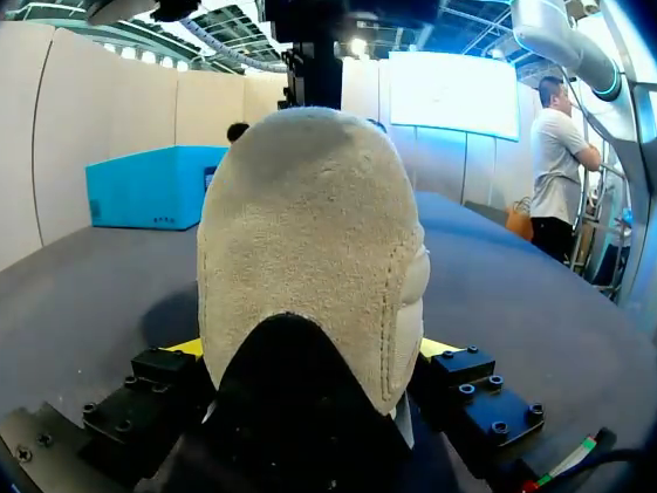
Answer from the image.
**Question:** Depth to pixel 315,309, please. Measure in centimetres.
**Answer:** About 7.3 cm.

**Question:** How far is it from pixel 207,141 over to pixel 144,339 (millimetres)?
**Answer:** About 2574 mm.

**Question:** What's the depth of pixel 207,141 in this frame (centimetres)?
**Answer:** About 215.6 cm.

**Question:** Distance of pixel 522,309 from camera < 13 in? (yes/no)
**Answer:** Yes.

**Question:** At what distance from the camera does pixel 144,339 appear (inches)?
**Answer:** About 5.1 in.

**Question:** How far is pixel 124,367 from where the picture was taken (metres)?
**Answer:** About 0.100 m.

